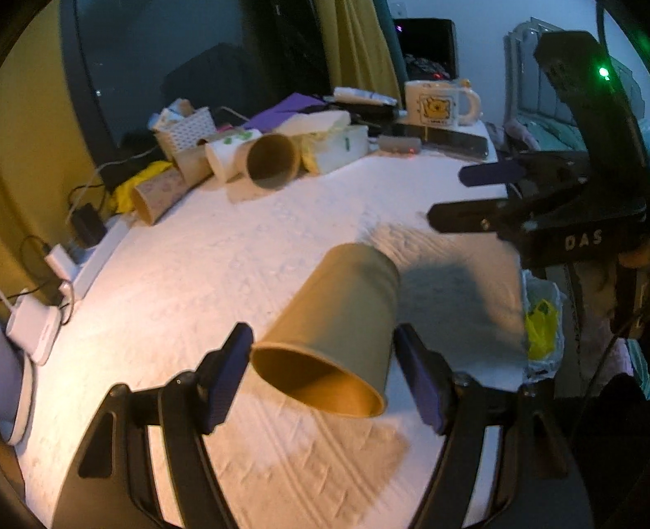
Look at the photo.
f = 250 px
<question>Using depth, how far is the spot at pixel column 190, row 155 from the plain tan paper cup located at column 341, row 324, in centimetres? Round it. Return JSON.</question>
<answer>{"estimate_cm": 39}</answer>
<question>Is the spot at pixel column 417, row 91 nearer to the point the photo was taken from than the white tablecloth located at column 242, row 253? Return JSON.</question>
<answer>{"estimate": false}</answer>
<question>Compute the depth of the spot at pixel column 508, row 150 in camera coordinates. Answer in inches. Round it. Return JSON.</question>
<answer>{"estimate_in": 51}</answer>
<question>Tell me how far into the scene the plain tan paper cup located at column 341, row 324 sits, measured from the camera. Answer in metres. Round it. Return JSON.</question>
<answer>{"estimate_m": 0.10}</answer>
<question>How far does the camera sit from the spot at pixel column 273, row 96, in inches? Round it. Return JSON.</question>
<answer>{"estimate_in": 36}</answer>
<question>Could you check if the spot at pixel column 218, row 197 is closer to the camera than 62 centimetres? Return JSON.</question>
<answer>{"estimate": true}</answer>
